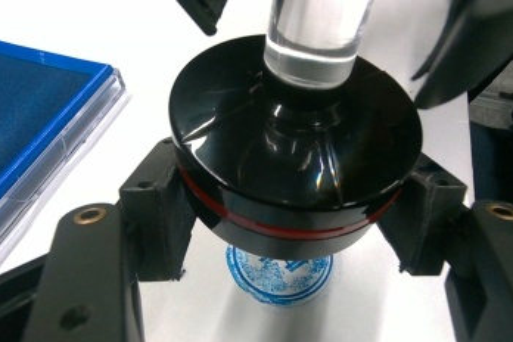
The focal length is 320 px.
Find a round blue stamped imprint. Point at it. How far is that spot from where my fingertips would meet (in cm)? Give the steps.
Where the fingertips would meet: at (278, 163), depth ≈ 10.8 cm
Round blue stamped imprint: at (280, 273), depth ≈ 12.7 cm
Forward = object depth − fingertip depth = 12.7 − 10.8 = 1.9 cm
Right of the fingertips ≈ 0.2 cm
Down from the fingertips ≈ 4.3 cm
Straight-line distance = √(forward² + right² + down²) = √(1.9² + 0.2² + 4.3²) = 4.7 cm
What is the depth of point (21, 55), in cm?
17.7
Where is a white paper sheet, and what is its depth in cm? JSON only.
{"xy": [363, 310], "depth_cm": 11.9}
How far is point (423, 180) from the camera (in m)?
0.07
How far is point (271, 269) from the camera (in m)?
0.13
